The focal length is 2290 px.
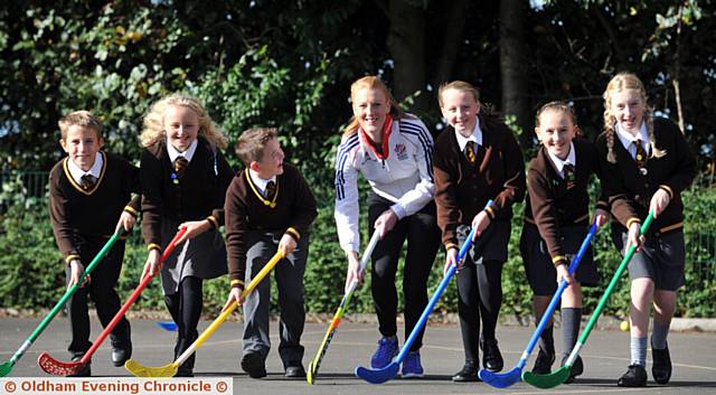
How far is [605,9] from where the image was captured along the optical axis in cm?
2517

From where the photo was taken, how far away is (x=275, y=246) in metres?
12.5

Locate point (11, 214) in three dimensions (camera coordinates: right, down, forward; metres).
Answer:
(-3.69, 0.18, 24.36)

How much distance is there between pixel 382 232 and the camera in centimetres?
1217

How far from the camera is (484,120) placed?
483 inches

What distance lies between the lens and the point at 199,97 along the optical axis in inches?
979

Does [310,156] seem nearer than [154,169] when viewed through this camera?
No

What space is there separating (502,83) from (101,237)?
42.5 feet

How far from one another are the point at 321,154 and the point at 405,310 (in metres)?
11.8

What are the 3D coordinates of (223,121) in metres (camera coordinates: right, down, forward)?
(-1.47, -0.83, 24.89)

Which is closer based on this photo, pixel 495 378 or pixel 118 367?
pixel 495 378

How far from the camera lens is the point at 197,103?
12.9m

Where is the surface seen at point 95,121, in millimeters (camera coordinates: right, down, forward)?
(-1465, -425, 12781)

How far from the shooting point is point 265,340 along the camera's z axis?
1222cm

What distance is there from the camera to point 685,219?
20.2 metres

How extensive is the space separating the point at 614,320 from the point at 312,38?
5.65 metres

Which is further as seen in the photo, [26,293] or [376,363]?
[26,293]

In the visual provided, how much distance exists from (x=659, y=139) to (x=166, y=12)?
1407 centimetres

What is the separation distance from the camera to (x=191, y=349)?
11.6m

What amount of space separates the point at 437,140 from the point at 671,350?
4288 millimetres

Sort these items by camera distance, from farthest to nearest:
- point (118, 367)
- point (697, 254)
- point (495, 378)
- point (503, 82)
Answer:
point (503, 82) → point (697, 254) → point (118, 367) → point (495, 378)

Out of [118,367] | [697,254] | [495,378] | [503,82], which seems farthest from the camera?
[503,82]

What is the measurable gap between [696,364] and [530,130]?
37.8 ft
